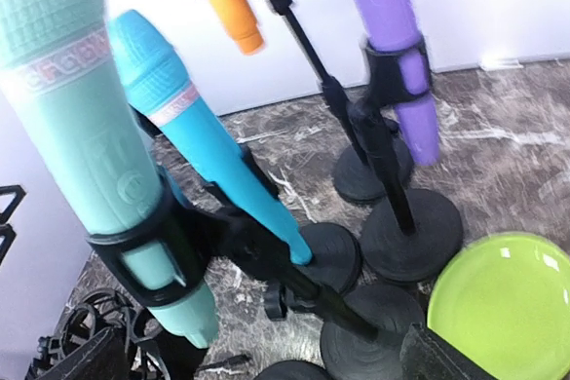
Input: How far across, left or right, is the mic at (33,0) from the jaws?
Output: 0.055m left.
Input: In the camera's picture, would you move the gripper up or down to point at the microphone at (230,5)?
Output: Up.
Input: The microphone at (230,5), left of the hand or right of it?
Output: Left.
Input: Gripper-frame vertical error to the mic at (33,0)?
Output: 0.101m up.
